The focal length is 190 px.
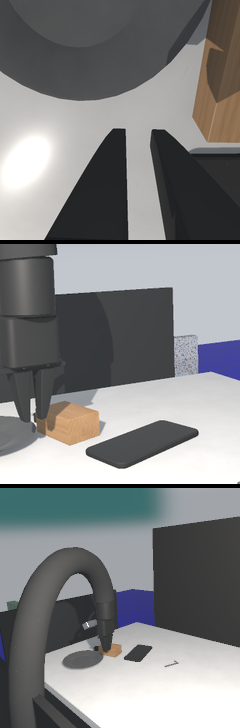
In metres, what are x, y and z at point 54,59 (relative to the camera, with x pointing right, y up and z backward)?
(-0.047, 0.043, -0.131)

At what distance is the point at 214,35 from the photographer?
0.113 m

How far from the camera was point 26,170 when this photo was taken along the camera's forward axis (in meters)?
0.199

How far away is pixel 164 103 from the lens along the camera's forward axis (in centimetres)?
15.1

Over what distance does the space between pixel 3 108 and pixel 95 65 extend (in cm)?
9.7

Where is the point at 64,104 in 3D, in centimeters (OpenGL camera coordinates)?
(-4.8, 1.3, -15.7)

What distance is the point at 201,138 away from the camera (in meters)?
0.165

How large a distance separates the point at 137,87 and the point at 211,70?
5.3 centimetres

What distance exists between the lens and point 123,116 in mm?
160

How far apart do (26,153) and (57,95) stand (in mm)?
88

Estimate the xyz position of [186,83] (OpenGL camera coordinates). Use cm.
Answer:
(5.1, 2.8, -14.2)

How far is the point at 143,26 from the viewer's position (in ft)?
0.386

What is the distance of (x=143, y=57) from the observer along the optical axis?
0.404 ft

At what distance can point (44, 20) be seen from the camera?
4.85 inches

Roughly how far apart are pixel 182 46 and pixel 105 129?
0.296 ft

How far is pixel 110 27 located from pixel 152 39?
0.029m

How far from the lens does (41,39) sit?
128 millimetres
